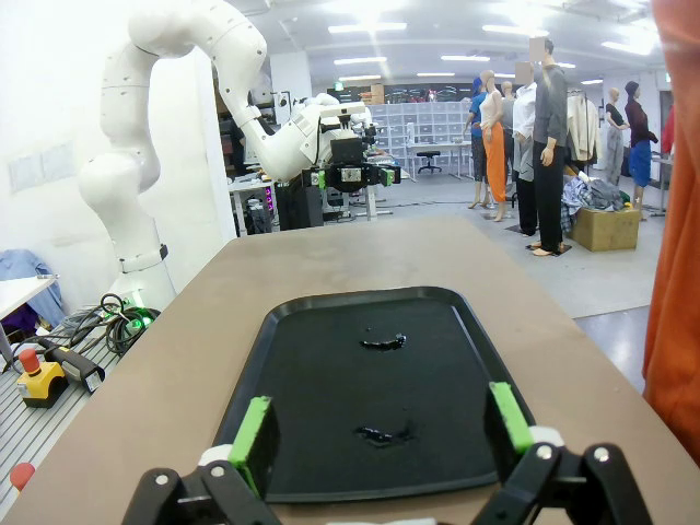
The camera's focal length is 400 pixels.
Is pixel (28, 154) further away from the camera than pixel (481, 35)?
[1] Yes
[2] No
2

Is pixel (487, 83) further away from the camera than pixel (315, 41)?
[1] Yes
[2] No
2

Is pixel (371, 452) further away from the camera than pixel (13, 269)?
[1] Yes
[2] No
2

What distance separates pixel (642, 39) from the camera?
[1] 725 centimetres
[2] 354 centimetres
2

